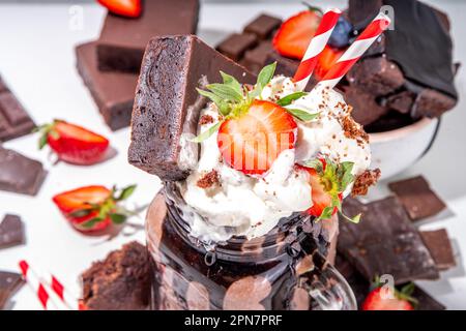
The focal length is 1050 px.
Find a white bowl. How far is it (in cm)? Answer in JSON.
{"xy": [402, 146], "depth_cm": 61.2}
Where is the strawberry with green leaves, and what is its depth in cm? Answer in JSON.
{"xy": [252, 123], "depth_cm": 42.9}
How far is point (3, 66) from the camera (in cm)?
71.2
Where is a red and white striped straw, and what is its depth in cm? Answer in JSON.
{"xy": [316, 48], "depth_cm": 44.7}
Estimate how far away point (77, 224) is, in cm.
61.0
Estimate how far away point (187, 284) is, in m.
0.496
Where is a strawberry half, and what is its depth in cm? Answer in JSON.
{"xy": [93, 207], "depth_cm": 60.8}
